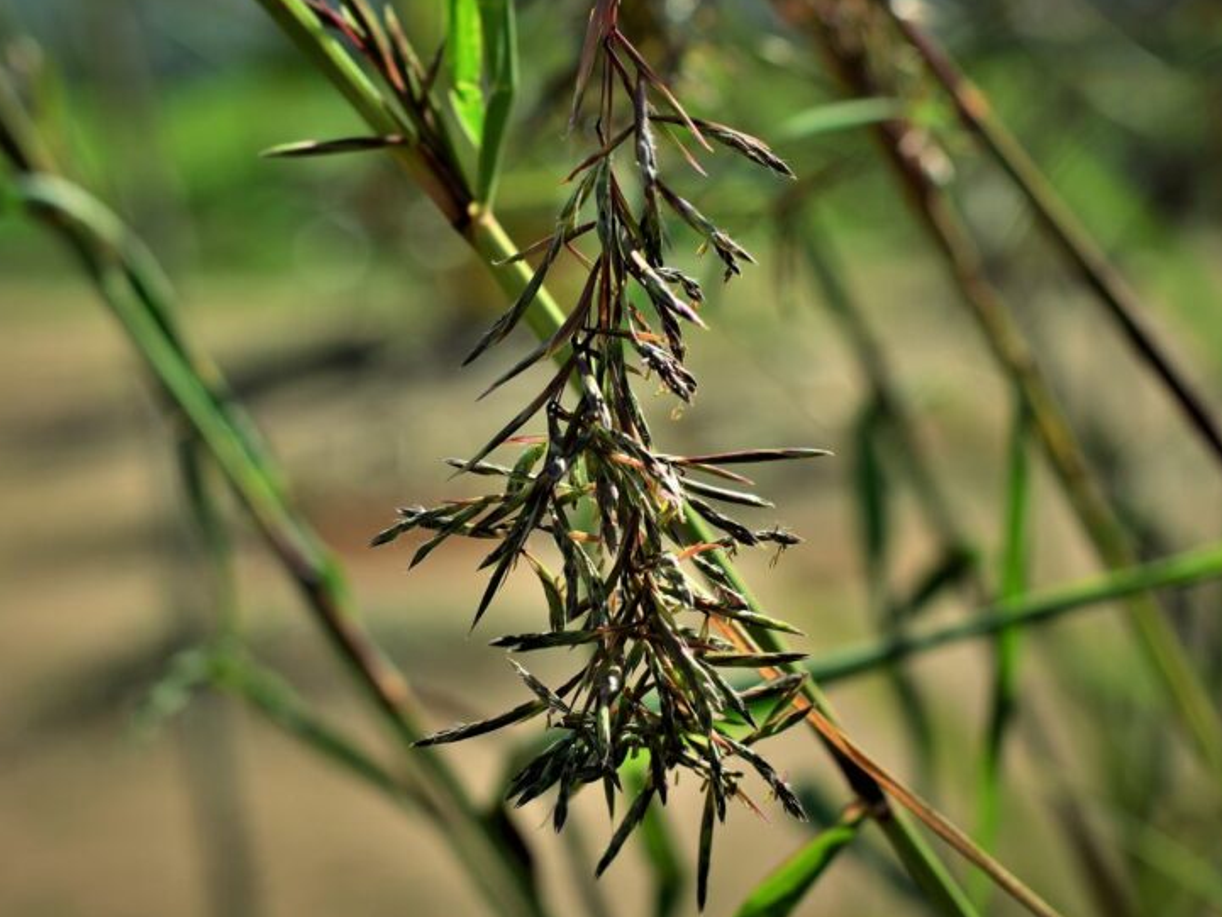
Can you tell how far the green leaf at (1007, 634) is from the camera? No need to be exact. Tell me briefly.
The depth is 34cm.

